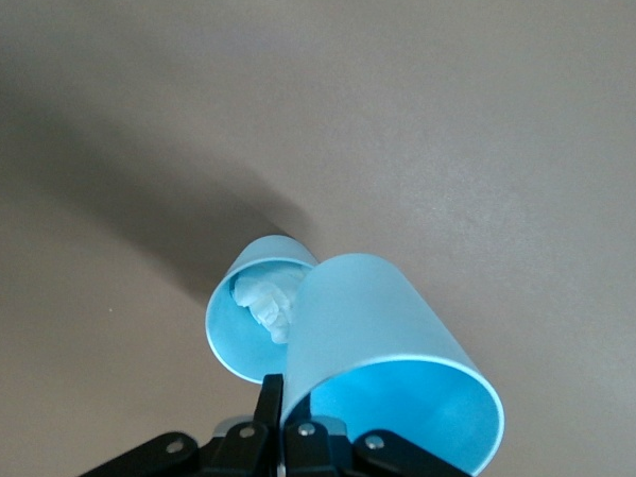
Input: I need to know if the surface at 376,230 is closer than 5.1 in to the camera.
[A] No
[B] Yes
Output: [A]
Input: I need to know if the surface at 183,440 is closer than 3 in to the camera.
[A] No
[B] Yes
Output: [A]
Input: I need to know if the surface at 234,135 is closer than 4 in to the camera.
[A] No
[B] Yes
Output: [A]
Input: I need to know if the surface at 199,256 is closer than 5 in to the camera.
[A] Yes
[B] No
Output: [B]
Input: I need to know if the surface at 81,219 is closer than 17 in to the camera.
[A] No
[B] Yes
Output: [B]
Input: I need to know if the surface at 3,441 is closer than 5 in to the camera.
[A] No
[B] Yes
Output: [A]
